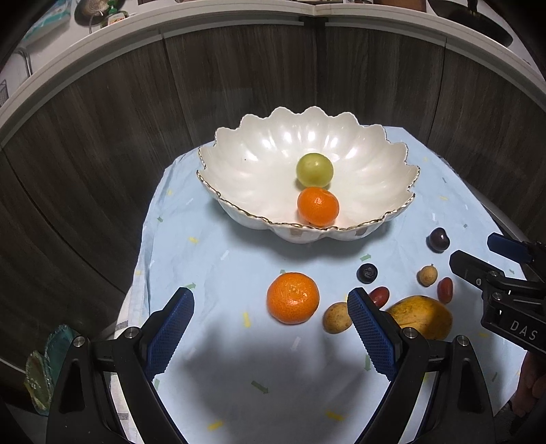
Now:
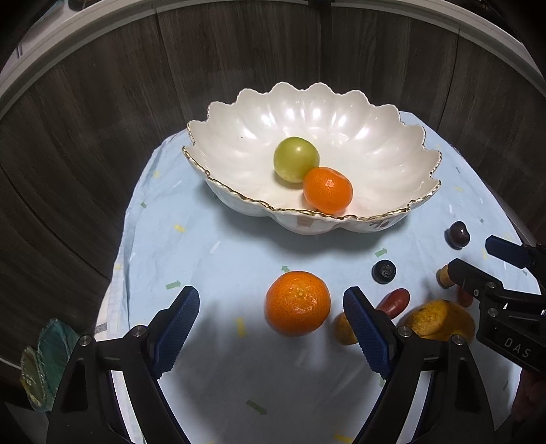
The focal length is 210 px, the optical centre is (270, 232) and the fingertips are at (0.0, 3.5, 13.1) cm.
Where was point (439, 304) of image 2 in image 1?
[415, 299]
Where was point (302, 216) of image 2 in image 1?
[293, 228]
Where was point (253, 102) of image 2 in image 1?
[255, 127]
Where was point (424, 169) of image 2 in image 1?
[403, 183]
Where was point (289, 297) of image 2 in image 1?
[284, 292]
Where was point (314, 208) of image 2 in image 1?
[306, 221]
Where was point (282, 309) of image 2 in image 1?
[279, 301]
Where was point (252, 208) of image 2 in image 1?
[256, 223]
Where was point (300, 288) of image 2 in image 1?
[293, 285]
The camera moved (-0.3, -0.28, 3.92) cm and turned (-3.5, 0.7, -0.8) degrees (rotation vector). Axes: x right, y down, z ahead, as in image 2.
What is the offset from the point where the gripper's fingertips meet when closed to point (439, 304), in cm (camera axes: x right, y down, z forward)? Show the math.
In image 1: (415, 299)
Lens distortion: too large to triangulate
Depth ≈ 11.5 cm
Right of the camera ≈ 12.9 cm
Down from the camera ≈ 5.5 cm
From the fingertips = (right, down, depth) − fingertips = (12.9, 5.5, 11.5) − (0.0, 3.5, 13.1) = (12.9, 2.0, -1.6) cm
Is that point where the fingertips would close? no
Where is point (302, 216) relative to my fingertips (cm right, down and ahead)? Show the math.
In image 1: (293, 228)
Lens distortion: too large to triangulate
Depth ≈ 12.0 cm
Right of the camera = (x − centre x) × depth ÷ focal length = (302 − 270) × 12.0 ÷ 210 = 1.8 cm
Down from the camera = (y − centre y) × depth ÷ focal length = (216 − 232) × 12.0 ÷ 210 = -0.9 cm
From the fingertips = (right, down, depth) − fingertips = (1.8, -0.9, 12.0) − (0.0, 3.5, 13.1) = (1.8, -4.4, -1.1) cm
Is that point where the fingertips would close? no
